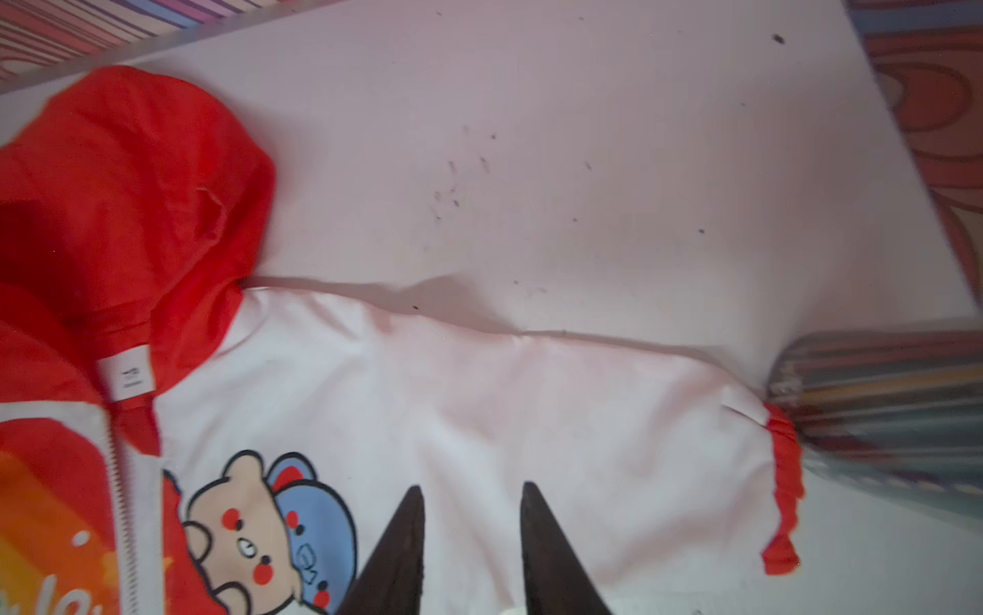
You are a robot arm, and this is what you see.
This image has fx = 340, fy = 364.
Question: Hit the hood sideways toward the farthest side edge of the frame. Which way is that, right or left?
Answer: right

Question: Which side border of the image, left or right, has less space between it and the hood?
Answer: left

